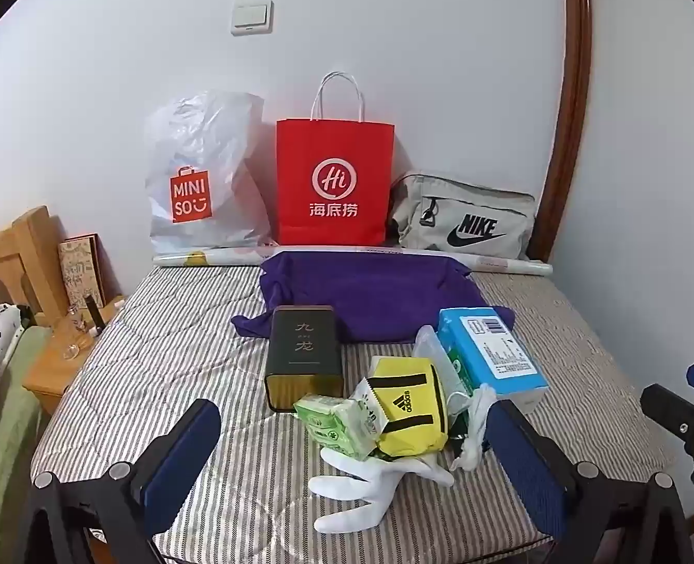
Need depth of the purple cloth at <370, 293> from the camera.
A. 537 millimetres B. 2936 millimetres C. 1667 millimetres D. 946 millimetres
A.
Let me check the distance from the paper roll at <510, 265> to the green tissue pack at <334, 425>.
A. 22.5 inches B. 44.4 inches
A.
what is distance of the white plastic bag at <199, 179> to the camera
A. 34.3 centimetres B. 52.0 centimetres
B.
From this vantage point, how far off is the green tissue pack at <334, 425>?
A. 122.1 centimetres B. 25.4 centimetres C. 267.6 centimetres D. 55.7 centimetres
B.
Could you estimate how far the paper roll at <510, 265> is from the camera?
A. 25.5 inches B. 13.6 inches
A.
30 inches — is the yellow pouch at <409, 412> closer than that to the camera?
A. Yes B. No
A.
